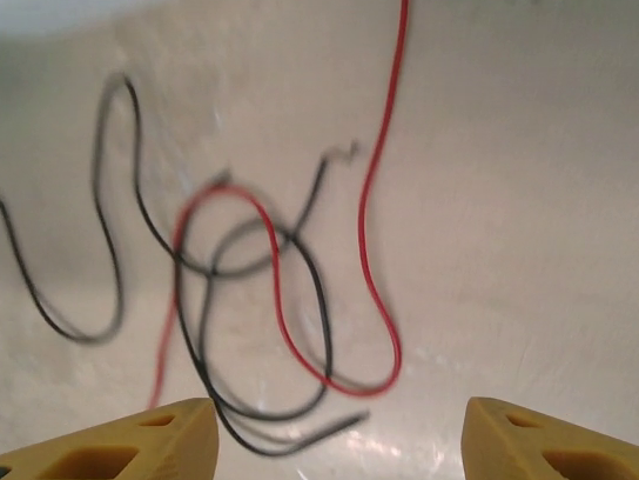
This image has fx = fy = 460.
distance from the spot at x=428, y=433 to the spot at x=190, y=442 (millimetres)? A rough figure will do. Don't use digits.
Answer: one hundred sixty-seven millimetres
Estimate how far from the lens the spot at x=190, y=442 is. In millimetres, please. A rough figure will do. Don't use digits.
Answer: eighty millimetres
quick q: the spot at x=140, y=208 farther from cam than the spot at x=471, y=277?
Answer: yes
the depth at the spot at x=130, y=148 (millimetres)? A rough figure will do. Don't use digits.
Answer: two hundred eighty-eight millimetres
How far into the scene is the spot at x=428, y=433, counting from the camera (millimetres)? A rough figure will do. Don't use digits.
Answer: two hundred eighteen millimetres
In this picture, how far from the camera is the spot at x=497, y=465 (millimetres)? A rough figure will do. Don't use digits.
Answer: seventy-three millimetres
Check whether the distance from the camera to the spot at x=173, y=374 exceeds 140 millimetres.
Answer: yes
